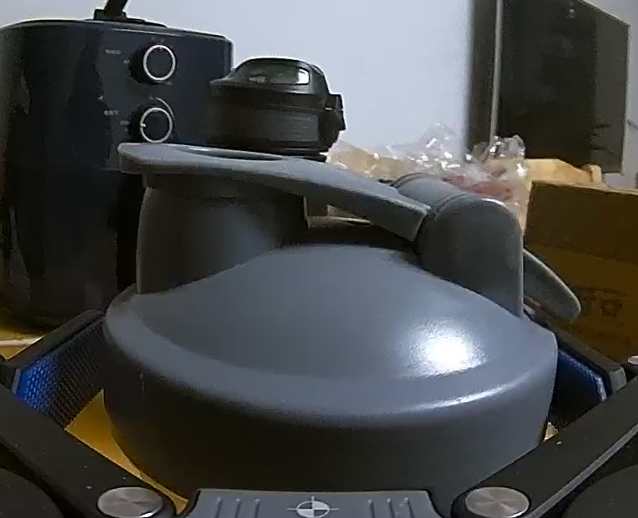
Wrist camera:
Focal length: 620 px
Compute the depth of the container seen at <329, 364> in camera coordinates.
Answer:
3.5 inches
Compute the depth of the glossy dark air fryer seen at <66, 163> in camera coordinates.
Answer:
19.9 inches
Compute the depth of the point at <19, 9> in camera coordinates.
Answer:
31.8 inches
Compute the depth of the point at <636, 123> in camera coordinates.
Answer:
92.5 inches
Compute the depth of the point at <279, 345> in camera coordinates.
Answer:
3.6 inches
